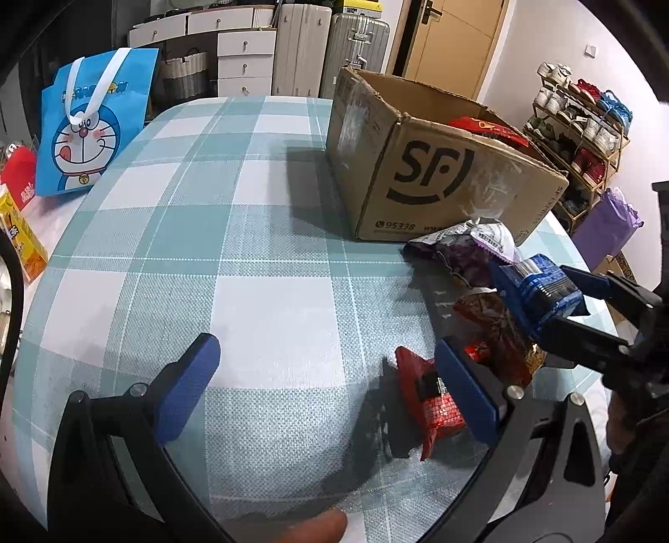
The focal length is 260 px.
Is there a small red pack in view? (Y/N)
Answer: Y
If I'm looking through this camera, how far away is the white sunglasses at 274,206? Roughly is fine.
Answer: I can't tell, because I don't see any white sunglasses.
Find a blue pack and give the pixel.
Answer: 539,292
